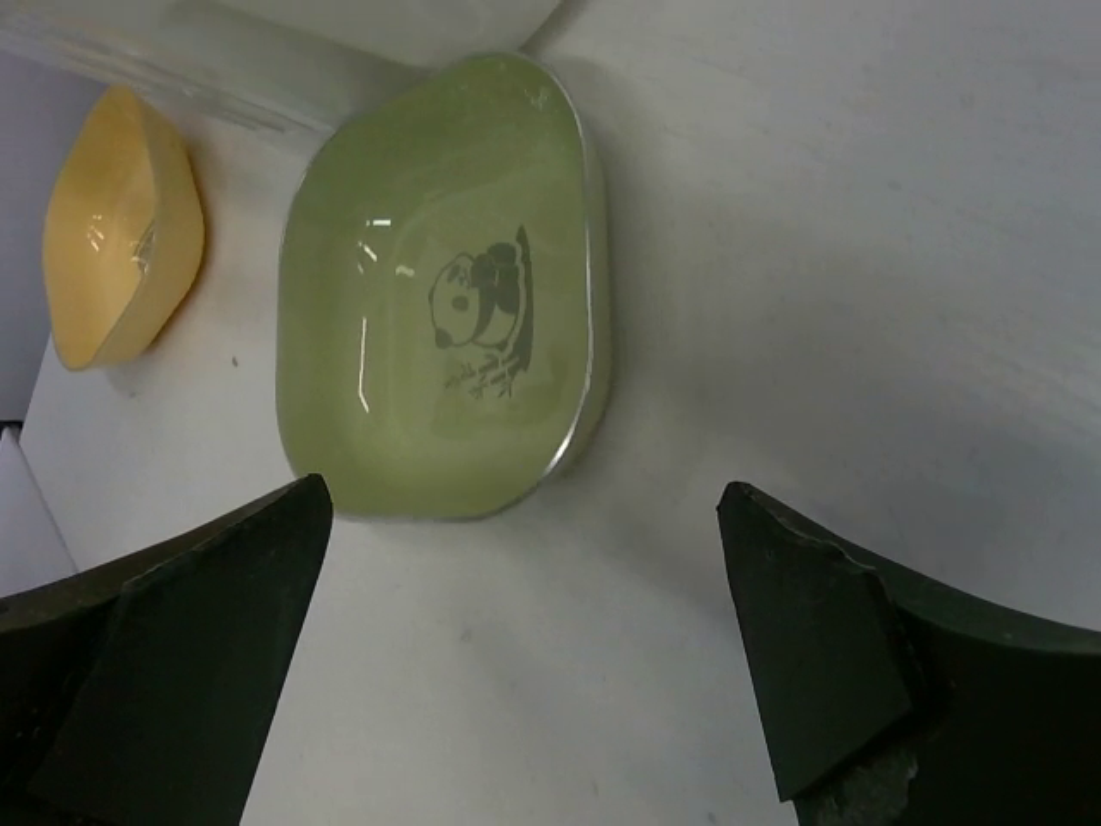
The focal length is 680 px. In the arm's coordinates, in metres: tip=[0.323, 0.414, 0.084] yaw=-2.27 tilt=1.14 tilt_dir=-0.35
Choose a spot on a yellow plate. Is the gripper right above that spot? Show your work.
Yellow plate: at (124, 219)
Going straight down, the gripper lands at: (656, 503)
Gap right in the picture ≈ -0.358 m
Gap up in the picture ≈ 0.179 m
Picture right, in the arm's axes = (cos(yaw), sin(yaw)) = (cos(-2.27), sin(-2.27)) = (-0.644, -0.765)
Picture up, in the arm's axes = (-sin(yaw), cos(yaw)) = (0.765, -0.644)
Move = gap right × picture right + gap up × picture up = -0.358 × (-0.644, -0.765) + 0.179 × (0.765, -0.644) = (0.367, 0.159) m
Goal = tip + move = (0.323, 0.414) + (0.367, 0.159) = (0.690, 0.573) m
Distance to move = √(0.367² + 0.159²) = 0.400 m
Lined up (within 0.02 m)? 0.400 ≥ 0.02, so no
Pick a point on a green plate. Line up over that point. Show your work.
Green plate: at (444, 343)
Going straight down, the gripper lands at: (656, 503)
Gap right in the picture ≈ -0.085 m
Gap up in the picture ≈ 0.061 m
Picture right, in the arm's axes = (cos(yaw), sin(yaw)) = (cos(-2.27), sin(-2.27)) = (-0.644, -0.765)
Picture up, in the arm's axes = (-sin(yaw), cos(yaw)) = (0.765, -0.644)
Move = gap right × picture right + gap up × picture up = -0.085 × (-0.644, -0.765) + 0.061 × (0.765, -0.644) = (0.101, 0.026) m
Goal = tip + move = (0.323, 0.414) + (0.101, 0.026) = (0.424, 0.440) m
Distance to move = √(0.101² + 0.026²) = 0.104 m
Lined up already (within 0.02 m)? 0.104 ≥ 0.02, so no
